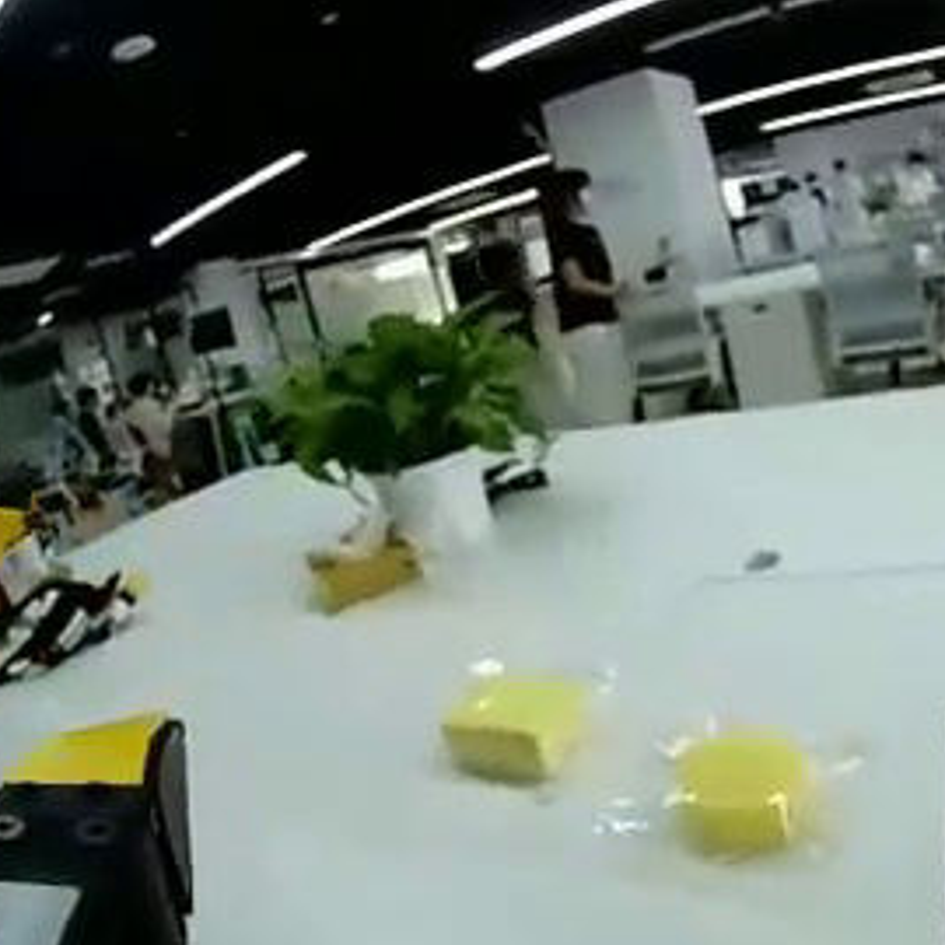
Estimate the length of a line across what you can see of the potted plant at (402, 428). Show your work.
Physical span: about 29.3 cm
Endpoints: (358, 495), (481, 313)
Span in pixels = sqrt((481 - 358)^2 + (495 - 313)^2) = 220 px
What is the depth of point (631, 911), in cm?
32.4
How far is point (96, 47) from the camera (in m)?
2.732
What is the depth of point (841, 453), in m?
0.947
